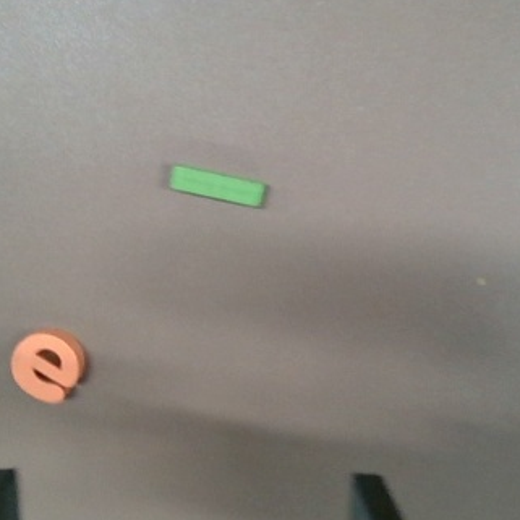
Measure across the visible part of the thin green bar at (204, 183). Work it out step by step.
Actual size ≈ 3.3 cm
Edge pixels: (170, 176), (265, 196)
Size in the image = √((265 - 170)² + (196 - 176)²) = 97 px
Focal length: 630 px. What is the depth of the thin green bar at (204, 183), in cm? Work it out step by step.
Distance from the camera = focal length · actual size / size in the image = 630 · 3.3 / 97 = 21.4 cm
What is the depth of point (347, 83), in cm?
21.3
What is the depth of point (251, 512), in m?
0.25
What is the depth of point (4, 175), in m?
0.22
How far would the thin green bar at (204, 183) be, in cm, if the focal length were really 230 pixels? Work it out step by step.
Distance from the camera = focal length · actual size / size in the image = 230 · 3.3 / 97 = 7.8 cm
